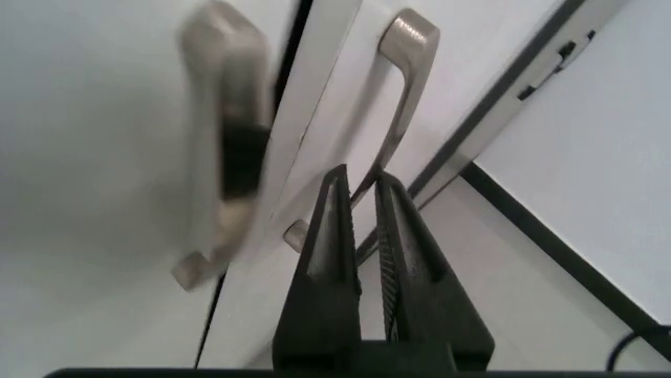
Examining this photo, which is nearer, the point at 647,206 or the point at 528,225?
the point at 647,206

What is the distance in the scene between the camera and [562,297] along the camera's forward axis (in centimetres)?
103.4

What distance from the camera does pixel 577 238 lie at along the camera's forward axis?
102.9cm

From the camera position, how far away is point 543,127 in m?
0.98

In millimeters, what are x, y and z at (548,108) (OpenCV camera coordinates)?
(612, -237, 944)

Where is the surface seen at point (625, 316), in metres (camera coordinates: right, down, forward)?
(0.852, 0.357, 0.966)

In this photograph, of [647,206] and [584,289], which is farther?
[584,289]

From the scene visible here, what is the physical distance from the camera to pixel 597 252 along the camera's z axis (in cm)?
100.3

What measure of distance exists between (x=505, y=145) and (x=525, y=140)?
57mm

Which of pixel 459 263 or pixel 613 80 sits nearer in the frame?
pixel 613 80

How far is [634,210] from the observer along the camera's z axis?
0.90 m

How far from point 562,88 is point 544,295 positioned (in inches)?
23.92

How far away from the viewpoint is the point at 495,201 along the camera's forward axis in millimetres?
1157

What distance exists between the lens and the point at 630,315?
0.96 metres

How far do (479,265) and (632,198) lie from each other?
1.427ft

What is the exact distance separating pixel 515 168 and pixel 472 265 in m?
0.34

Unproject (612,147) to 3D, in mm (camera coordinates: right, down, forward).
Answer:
(746, -120, 884)

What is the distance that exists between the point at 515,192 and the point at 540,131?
21.4cm

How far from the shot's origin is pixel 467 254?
1063 mm

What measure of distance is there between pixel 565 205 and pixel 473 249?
0.987 ft

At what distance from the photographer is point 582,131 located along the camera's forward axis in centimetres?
91.7
